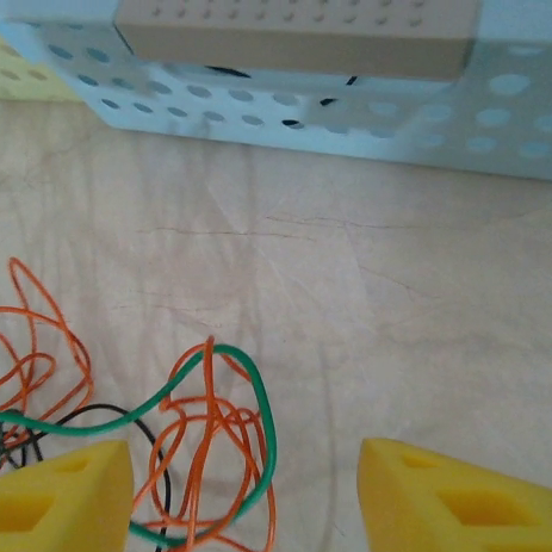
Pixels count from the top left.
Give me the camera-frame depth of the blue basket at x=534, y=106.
Looks like 11.7 cm.

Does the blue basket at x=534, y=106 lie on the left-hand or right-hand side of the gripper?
Right, as far as I can tell.

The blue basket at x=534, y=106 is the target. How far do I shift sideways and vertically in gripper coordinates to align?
Go 7.3 cm right and 6.2 cm up.

